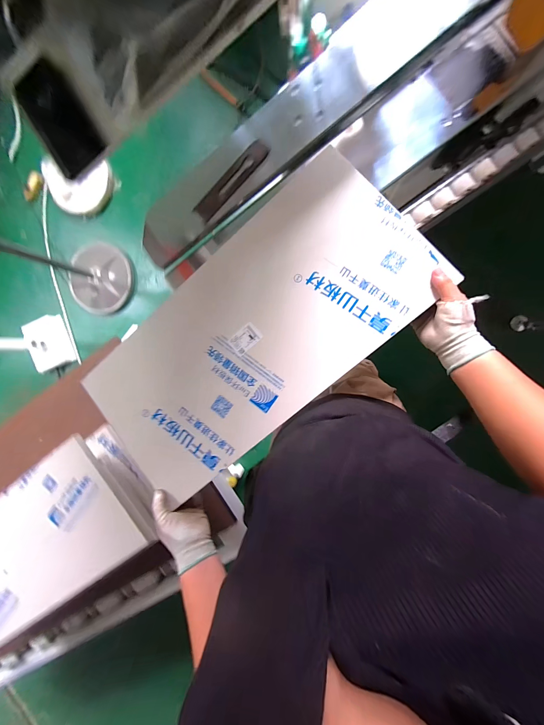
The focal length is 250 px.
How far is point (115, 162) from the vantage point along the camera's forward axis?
1.444 meters

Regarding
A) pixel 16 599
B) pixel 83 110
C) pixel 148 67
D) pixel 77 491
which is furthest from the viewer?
pixel 16 599

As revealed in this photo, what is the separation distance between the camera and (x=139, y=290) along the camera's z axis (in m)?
1.564

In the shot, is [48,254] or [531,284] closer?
[531,284]

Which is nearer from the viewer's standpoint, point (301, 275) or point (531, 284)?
point (301, 275)

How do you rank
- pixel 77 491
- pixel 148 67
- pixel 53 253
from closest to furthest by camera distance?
pixel 148 67 → pixel 77 491 → pixel 53 253

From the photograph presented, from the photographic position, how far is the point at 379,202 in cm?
43.4

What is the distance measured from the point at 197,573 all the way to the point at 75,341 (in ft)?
5.729

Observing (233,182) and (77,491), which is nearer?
(233,182)

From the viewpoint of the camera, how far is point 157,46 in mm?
313

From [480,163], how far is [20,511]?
1276 mm

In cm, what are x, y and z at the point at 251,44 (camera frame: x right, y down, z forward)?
(-10.3, -159.7, 125.3)

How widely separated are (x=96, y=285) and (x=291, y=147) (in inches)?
57.82

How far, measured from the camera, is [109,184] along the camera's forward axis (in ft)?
4.933

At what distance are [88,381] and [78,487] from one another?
0.276m

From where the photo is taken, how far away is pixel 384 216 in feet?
1.417

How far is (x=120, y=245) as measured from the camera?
1.701m

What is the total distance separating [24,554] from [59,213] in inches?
71.68

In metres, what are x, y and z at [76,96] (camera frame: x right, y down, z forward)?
(-0.301, -0.409, 0.383)

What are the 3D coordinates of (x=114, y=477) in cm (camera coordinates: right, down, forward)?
(-39.9, 29.1, 63.0)

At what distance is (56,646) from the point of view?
2.822 ft

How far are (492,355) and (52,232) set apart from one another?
2.220 metres

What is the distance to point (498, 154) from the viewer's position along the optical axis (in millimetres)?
433
